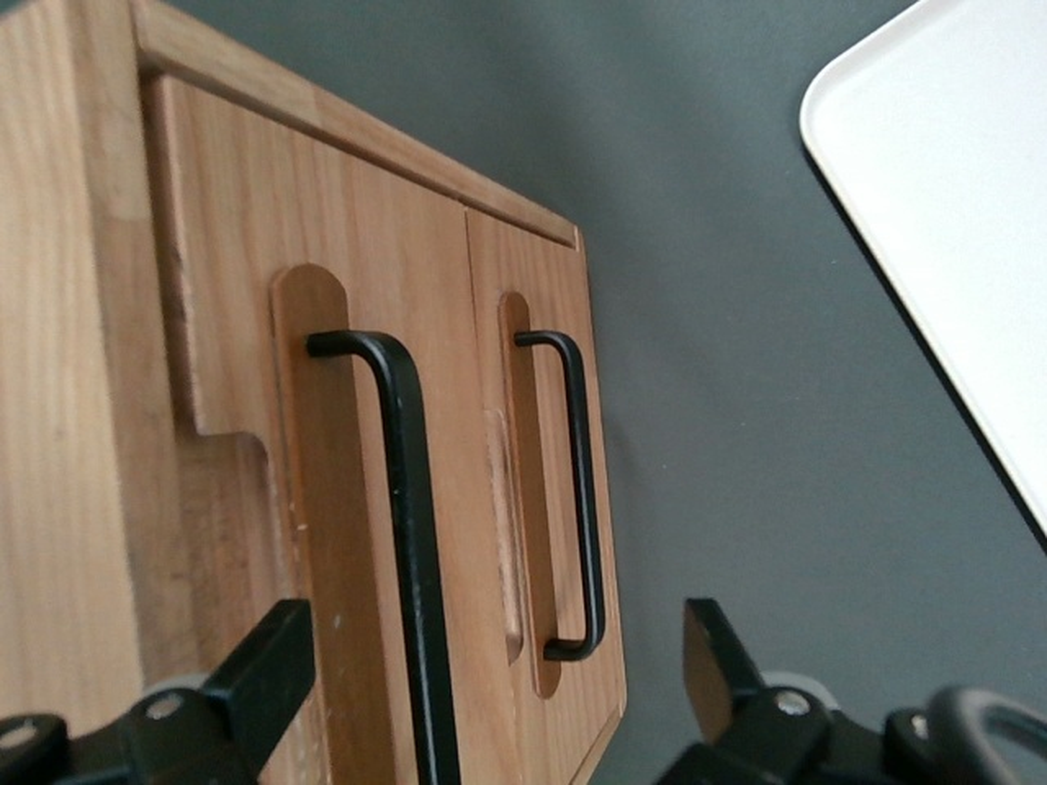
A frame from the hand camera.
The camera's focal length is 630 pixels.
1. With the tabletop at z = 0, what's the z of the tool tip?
The tool tip's height over the tabletop is 29.5 centimeters.
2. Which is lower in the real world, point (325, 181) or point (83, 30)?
Of point (325, 181) and point (83, 30), point (325, 181) is lower.
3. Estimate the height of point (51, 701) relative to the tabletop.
Relative to the tabletop, the height of point (51, 701) is 34.7 centimeters.
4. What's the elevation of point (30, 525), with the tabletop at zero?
Relative to the tabletop, the height of point (30, 525) is 34.5 centimeters.
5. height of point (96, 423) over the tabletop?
Relative to the tabletop, the height of point (96, 423) is 34.4 centimeters.
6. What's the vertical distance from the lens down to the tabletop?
The lens's height over the tabletop is 42.6 centimeters.
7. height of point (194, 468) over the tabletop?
Measured up from the tabletop, point (194, 468) is at 32.5 centimeters.
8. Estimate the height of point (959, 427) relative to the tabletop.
Relative to the tabletop, the height of point (959, 427) is 0.0 centimeters.
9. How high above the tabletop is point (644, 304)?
Relative to the tabletop, the height of point (644, 304) is 0.0 centimeters.
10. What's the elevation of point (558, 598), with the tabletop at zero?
Measured up from the tabletop, point (558, 598) is at 11.8 centimeters.
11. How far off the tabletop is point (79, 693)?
Measured up from the tabletop, point (79, 693) is at 34.6 centimeters.
